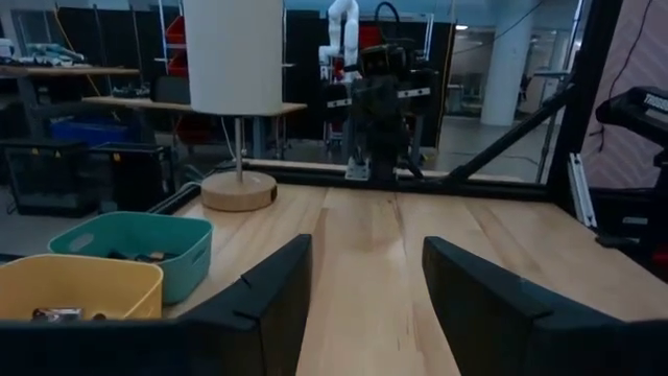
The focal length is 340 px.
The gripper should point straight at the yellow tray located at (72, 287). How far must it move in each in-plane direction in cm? 27.6 left, then 15.1 down
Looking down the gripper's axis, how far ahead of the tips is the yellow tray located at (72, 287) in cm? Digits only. 18.6
